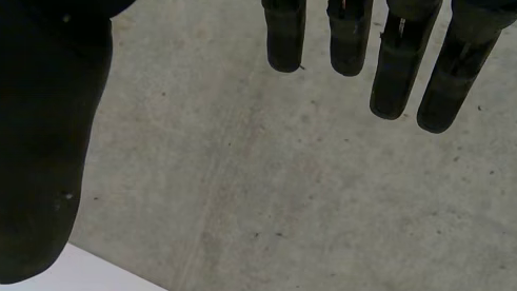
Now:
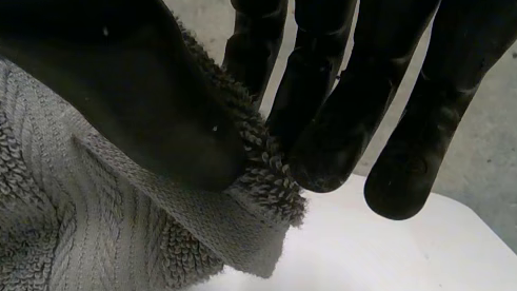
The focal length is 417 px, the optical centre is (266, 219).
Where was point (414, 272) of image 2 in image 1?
out of view
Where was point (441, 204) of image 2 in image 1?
out of view
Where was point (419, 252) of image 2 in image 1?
out of view
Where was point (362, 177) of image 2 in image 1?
out of view
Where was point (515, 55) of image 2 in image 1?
out of view
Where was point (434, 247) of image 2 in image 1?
out of view
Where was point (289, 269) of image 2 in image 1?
out of view
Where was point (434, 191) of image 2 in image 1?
out of view
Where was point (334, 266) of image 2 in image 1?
out of view
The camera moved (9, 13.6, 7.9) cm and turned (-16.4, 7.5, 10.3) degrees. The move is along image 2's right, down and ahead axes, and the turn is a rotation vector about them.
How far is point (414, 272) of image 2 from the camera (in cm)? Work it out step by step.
Match in image 1: out of view, so can't triangulate
Depth by eye ~ 35.2 cm
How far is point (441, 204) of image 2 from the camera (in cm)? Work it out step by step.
Match in image 1: out of view, so can't triangulate
Depth by eye ~ 58.3 cm
